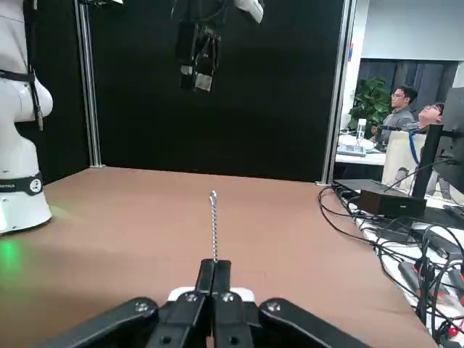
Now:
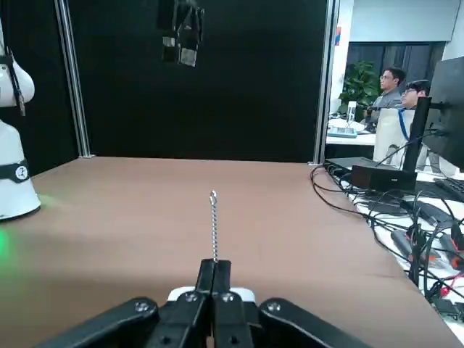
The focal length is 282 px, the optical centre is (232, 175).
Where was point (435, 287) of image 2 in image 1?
[443, 327]
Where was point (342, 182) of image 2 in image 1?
[350, 205]
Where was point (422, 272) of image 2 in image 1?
[430, 309]
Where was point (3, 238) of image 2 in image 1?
[15, 250]
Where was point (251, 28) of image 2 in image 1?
[265, 48]
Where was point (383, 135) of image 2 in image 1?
[393, 157]
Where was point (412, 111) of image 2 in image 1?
[424, 135]
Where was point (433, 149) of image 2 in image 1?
[443, 176]
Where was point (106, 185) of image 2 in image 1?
[116, 198]
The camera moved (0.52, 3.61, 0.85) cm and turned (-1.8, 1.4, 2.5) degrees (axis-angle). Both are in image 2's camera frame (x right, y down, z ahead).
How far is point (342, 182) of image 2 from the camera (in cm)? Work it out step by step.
In image 1: (350, 205)
Lens distortion: small
Corrected for the turn = (350, 205) rotated by (1.8, -1.4, -2.5) degrees = (343, 191)
Disparity in y = 191 - 182 = 9 px, too small to triangulate
Depth ≈ 110.4 cm
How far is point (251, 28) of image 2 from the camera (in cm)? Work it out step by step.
In image 1: (265, 48)
Lens distortion: small
Corrected for the turn = (265, 48) rotated by (1.8, -1.4, -2.5) degrees = (253, 36)
Disparity in y = 36 - 28 = 8 px, too small to triangulate
Depth ≈ 121.9 cm
